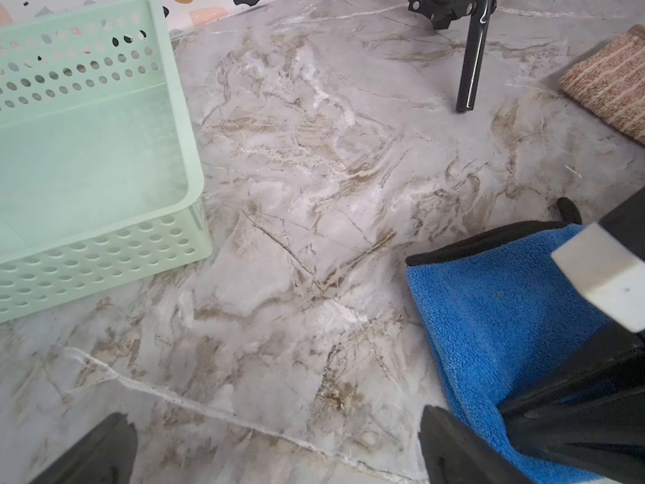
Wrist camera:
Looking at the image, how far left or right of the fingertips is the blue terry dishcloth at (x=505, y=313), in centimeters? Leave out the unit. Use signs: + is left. -16.3
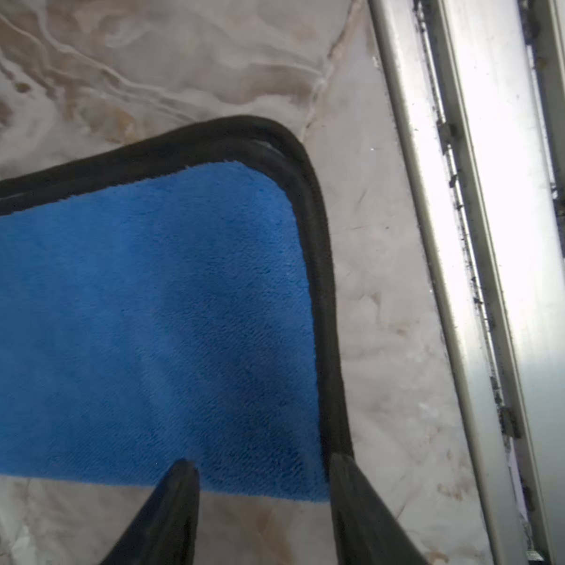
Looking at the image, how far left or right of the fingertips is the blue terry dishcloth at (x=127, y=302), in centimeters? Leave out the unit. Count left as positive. +6.5
